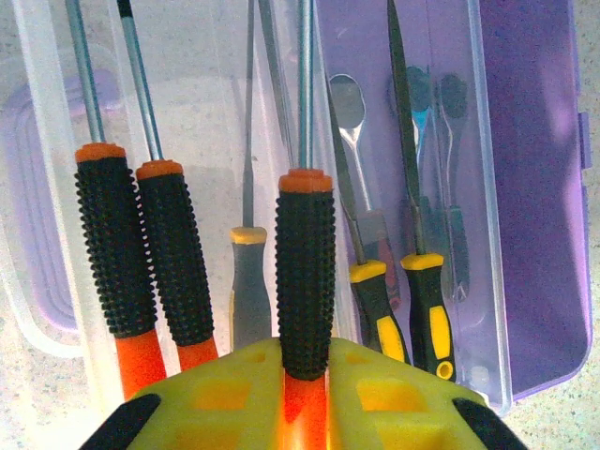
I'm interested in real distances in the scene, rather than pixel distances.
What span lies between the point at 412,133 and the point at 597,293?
0.916ft

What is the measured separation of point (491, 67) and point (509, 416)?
26.5cm

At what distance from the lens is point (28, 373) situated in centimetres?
18.3

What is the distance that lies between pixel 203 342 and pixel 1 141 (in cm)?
16.1

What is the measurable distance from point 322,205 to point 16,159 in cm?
17.7

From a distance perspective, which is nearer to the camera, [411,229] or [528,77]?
[411,229]

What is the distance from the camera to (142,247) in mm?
89

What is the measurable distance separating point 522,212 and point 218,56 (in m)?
0.218

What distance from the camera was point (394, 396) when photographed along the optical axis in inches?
2.80

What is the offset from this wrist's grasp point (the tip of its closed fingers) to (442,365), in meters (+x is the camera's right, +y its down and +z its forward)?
(0.060, 0.026, 0.063)

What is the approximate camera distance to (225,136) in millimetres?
209

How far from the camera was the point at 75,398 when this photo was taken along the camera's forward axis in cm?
19.0

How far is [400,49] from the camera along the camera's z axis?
0.156 meters

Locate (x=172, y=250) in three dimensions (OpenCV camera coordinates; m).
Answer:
(-0.032, 0.006, 0.090)

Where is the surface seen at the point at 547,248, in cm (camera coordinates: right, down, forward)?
(16.1, 1.6, 23.5)

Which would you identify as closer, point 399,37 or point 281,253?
point 281,253

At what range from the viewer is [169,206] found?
90 millimetres

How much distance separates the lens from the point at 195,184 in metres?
0.205

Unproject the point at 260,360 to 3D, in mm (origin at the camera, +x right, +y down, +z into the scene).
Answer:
(-9, 29, 79)

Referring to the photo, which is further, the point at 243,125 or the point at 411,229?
the point at 243,125

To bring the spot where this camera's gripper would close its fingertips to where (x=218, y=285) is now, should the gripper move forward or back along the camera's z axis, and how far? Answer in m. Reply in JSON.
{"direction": "forward", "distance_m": 0.119}

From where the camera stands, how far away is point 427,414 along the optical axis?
58mm

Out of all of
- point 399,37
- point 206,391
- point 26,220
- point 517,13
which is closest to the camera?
point 206,391

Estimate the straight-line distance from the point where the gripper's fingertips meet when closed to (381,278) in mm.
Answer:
65

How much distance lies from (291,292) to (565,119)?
0.686ft

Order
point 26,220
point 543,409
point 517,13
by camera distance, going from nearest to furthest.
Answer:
point 26,220
point 517,13
point 543,409

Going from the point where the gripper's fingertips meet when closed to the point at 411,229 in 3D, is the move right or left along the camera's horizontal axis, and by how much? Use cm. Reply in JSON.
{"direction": "right", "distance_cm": 4.9}
